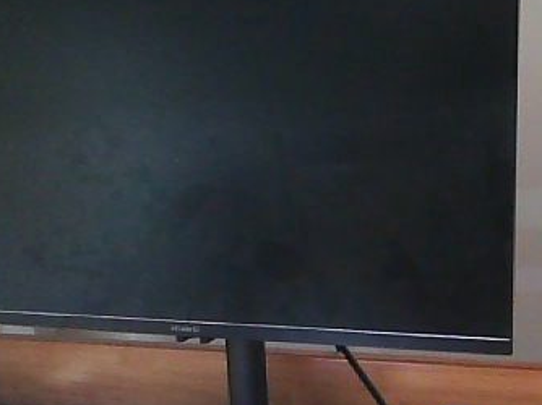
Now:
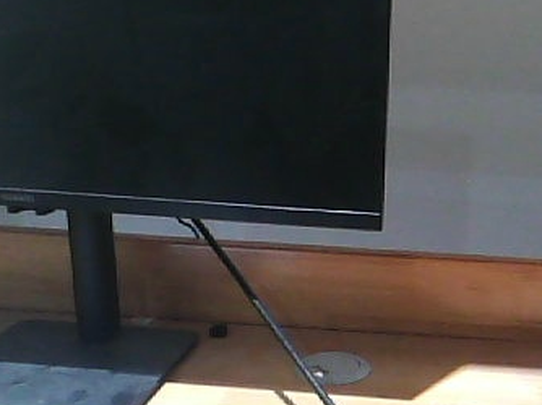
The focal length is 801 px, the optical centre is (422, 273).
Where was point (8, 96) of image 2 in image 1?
[179, 240]
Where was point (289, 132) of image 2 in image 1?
[423, 264]
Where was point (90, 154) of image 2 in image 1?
[247, 288]
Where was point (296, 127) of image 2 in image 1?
[429, 260]
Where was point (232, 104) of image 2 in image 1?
[372, 241]
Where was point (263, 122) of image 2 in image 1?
[400, 256]
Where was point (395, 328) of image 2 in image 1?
out of view
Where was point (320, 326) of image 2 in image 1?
out of view
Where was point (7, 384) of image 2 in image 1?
out of view
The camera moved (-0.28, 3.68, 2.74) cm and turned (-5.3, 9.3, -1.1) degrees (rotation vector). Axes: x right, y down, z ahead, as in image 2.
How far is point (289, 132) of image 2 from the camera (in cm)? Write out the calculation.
Same point in image 1: (423, 264)
Lens distortion: small
Without the rotation = (423, 264) rotated by (5.3, -9.3, 1.1) degrees = (292, 188)
Parallax in y = 188 - 132 = 56 px
Pixels from centre = 188 - 273 = -85 px
Depth = (focal length * move down - pixels from centre * move ahead) / parallax = (801 * 3.68 - (-85) * 2.74) / 56 = (2947.68 - (-232.9)) / 56 = 3180.58 / 56 = 56.8 cm
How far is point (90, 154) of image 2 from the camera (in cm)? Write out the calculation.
Same point in image 1: (247, 288)
Lens distortion: small
Without the rotation = (247, 288) rotated by (5.3, -9.3, 1.1) degrees = (104, 208)
Parallax in y = 208 - 154 = 54 px
Pixels from centre = 208 - 273 = -65 px
Depth = (focal length * move down - pixels from centre * move ahead) / parallax = (801 * 3.68 - (-65) * 2.74) / 54 = (2947.68 - (-178.1)) / 54 = 3125.78 / 54 = 57.9 cm
